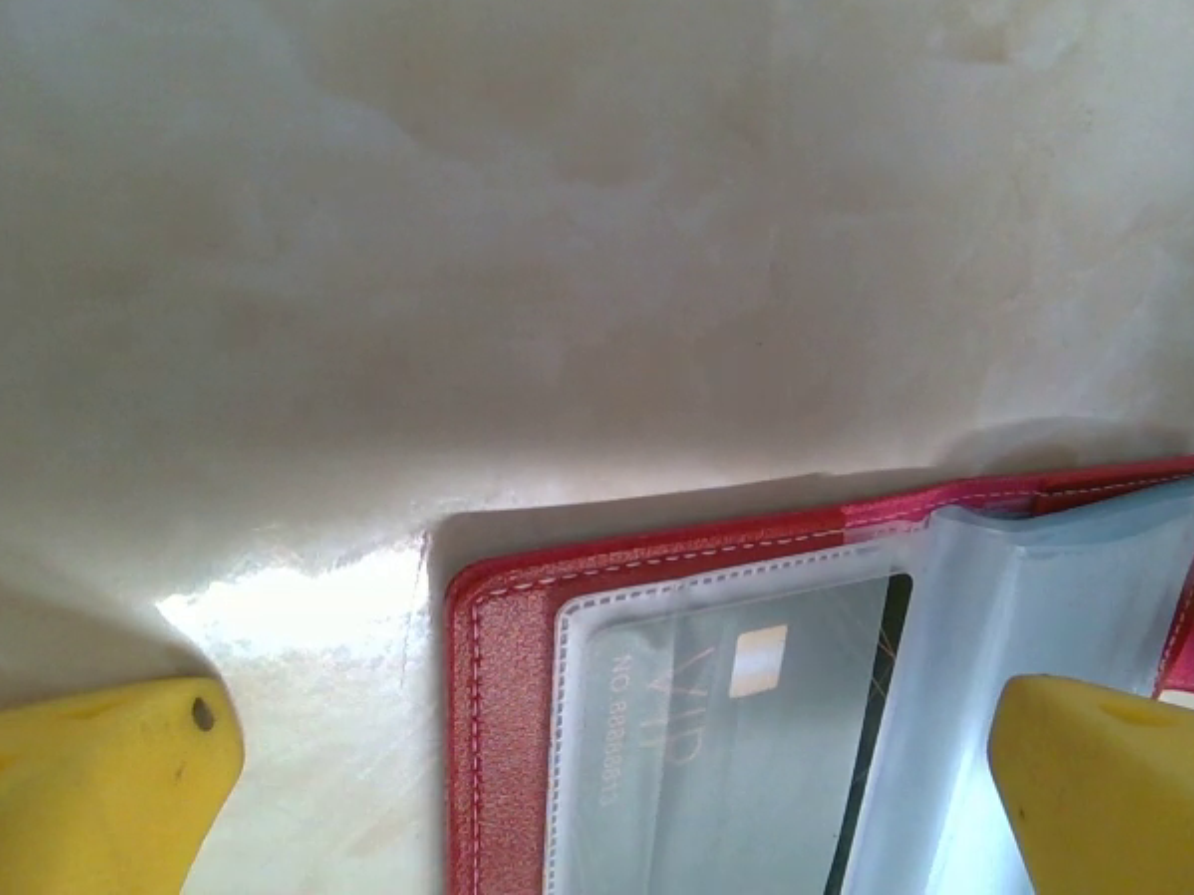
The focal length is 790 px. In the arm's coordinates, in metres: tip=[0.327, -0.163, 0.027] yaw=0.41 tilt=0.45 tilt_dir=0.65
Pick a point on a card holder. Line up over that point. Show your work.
Card holder: at (505, 604)
Going straight down, the gripper lands at: (566, 655)
Error right in the picture ≈ -0.007 m
Error up in the picture ≈ 0.009 m
Picture right, in the arm's axes = (cos(yaw), sin(yaw)) = (cos(0.41), sin(0.41)) = (0.917, 0.399)
Picture up, in the arm's axes = (-sin(yaw), cos(yaw)) = (-0.399, 0.917)
Move = error right × picture right + error up × picture up = -0.007 × (0.917, 0.399) + 0.009 × (-0.399, 0.917) = (-0.010, 0.005) m
Target = tip + move = (0.327, -0.163) + (-0.010, 0.005) = (0.317, -0.158) m
Length of the move = √((-0.010)² + 0.005²) = 0.011 m
Already lined up (within 0.02 m)? 0.011 < 0.02, so yes
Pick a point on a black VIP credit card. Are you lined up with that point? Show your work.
Black VIP credit card: at (732, 716)
Going straight down, the gripper lands at: (566, 655)
Error right in the picture ≈ 0.026 m
Error up in the picture ≈ -0.017 m
Picture right, in the arm's axes = (cos(yaw), sin(yaw)) = (cos(0.41), sin(0.41)) = (0.917, 0.399)
Picture up, in the arm's axes = (-sin(yaw), cos(yaw)) = (-0.399, 0.917)
Move = error right × picture right + error up × picture up = 0.026 × (0.917, 0.399) + (-0.017) × (-0.399, 0.917) = (0.031, -0.005) m
Target = tip + move = (0.327, -0.163) + (0.031, -0.005) = (0.358, -0.168) m
Length of the move = √(0.031² + (-0.005)²) = 0.031 m
Lined up (within 0.02 m)? 0.031 ≥ 0.02, so no
